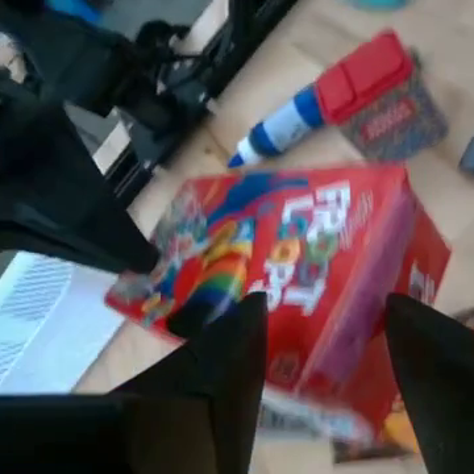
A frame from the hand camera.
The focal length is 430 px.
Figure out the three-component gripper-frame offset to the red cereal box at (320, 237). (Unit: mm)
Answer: 1mm left, 14mm up, 20mm forward
